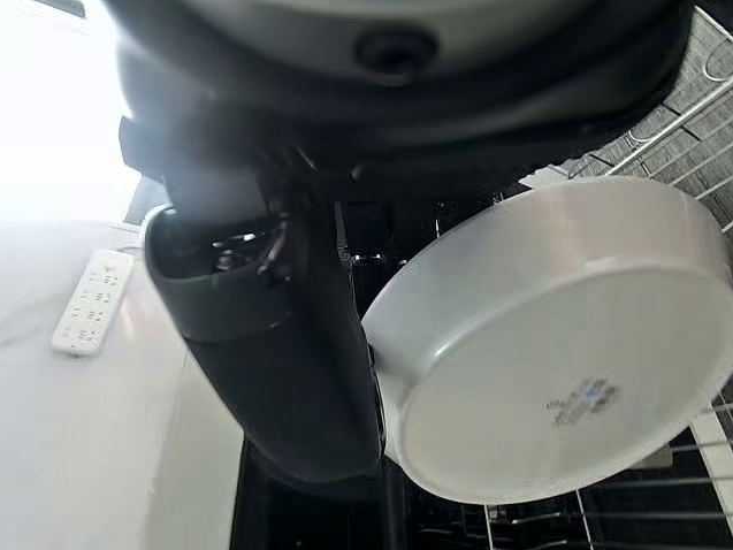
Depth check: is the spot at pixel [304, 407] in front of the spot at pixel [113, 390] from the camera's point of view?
Yes
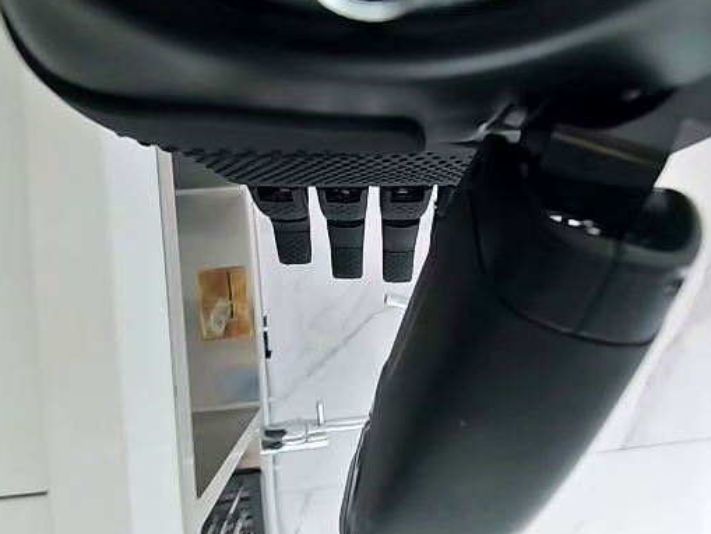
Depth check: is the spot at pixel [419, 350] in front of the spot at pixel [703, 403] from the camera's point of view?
Yes
